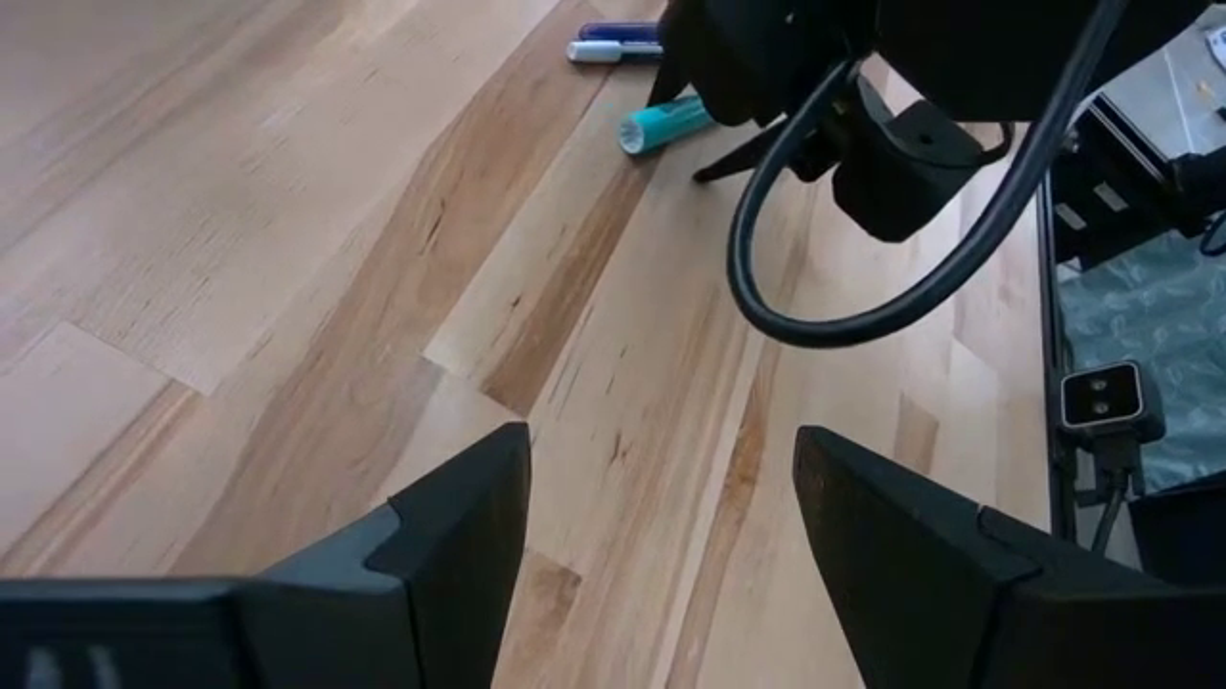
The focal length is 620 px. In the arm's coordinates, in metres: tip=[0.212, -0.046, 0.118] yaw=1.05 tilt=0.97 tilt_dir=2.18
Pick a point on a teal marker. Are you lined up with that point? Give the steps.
Teal marker: pixel (658, 125)
Spot straight below the gripper: (454, 560)
Offset right in the picture ≈ 0.067 m
Offset up in the picture ≈ 0.207 m
Picture right, in the arm's axes = (cos(yaw), sin(yaw)) = (cos(1.05), sin(1.05)) = (0.498, 0.867)
Picture up, in the arm's axes = (-sin(yaw), cos(yaw)) = (-0.867, 0.498)
Move = offset right × picture right + offset up × picture up = 0.067 × (0.498, 0.867) + 0.207 × (-0.867, 0.498) = (-0.146, 0.161) m
New position = tip + move = (0.212, -0.046) + (-0.146, 0.161) = (0.066, 0.115) m
Distance to move = √((-0.146)² + 0.161²) = 0.217 m
Lined up (within 0.02 m)? 0.217 ≥ 0.02, so no
